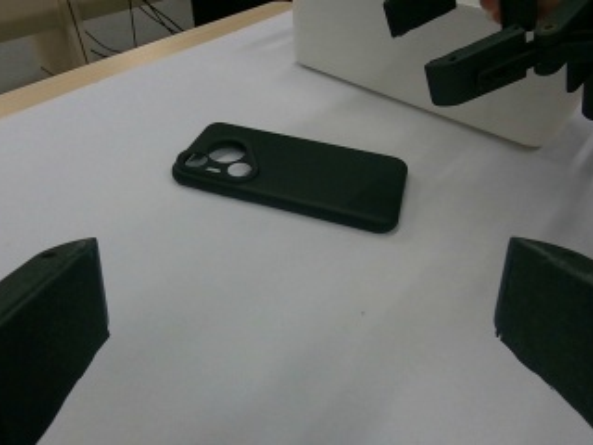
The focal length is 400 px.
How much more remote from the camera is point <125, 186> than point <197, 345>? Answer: approximately 8.5 cm
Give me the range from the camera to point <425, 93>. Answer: approximately 36.5 cm
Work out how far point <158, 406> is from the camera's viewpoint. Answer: approximately 17.9 cm
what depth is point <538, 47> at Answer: approximately 17.5 cm
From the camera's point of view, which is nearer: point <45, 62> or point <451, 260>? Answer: point <451, 260>
